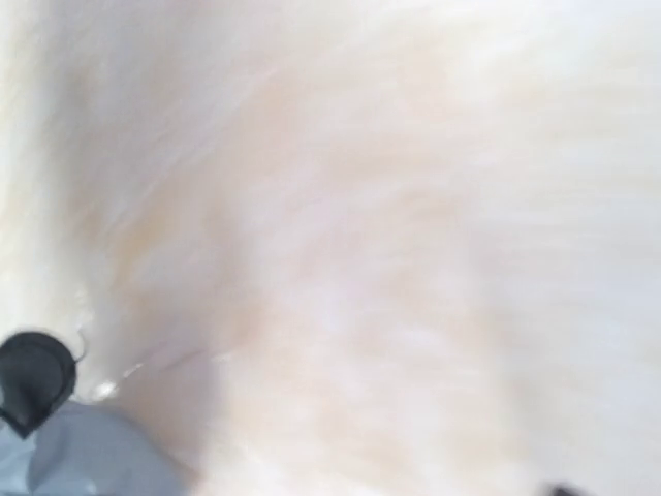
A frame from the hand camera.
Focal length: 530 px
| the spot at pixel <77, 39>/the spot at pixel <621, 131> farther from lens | The spot at pixel <77, 39> |
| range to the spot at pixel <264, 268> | 0.264 meters |
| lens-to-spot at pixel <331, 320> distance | 0.257 meters |
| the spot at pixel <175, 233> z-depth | 0.272 meters |
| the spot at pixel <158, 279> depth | 0.268 meters |
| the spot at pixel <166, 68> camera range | 0.290 meters |
